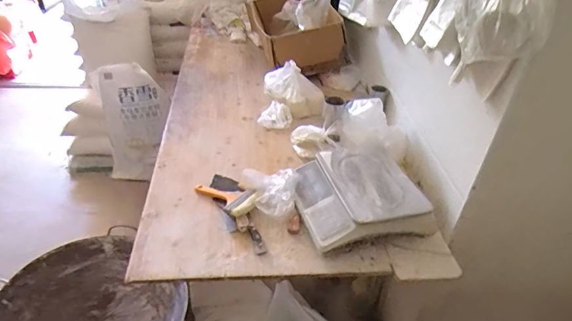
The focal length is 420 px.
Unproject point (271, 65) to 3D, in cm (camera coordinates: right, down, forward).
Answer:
(-6.6, -44.3, 195.4)

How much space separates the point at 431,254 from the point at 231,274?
0.51m

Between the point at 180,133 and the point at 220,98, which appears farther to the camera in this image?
the point at 220,98

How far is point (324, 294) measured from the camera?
1.80m

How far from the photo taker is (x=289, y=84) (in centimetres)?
169.2

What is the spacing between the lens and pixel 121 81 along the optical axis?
208.6 centimetres

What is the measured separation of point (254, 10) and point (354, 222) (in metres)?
1.49

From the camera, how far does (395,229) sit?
3.496ft

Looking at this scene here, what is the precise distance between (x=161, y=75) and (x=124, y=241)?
56.01 inches

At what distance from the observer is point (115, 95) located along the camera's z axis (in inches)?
85.16

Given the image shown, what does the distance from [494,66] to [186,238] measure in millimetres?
847

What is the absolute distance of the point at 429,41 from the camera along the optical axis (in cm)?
107.6

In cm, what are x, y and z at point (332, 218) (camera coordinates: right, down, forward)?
(12.2, 15.1, 108.6)

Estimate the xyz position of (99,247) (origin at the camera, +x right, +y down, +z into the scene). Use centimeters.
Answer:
(-60.5, 28.4, 135.5)

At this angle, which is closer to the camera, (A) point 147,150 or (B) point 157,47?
(A) point 147,150

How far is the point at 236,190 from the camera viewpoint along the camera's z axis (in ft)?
4.09

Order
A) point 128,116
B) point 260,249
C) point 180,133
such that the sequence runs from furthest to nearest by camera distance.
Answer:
point 128,116
point 180,133
point 260,249

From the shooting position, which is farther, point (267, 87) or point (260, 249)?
point (267, 87)

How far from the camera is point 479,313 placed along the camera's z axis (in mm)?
1449

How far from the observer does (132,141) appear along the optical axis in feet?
7.09

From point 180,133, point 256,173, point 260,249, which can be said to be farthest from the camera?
point 180,133

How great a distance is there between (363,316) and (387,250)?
750 millimetres

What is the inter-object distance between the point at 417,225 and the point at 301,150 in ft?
1.64
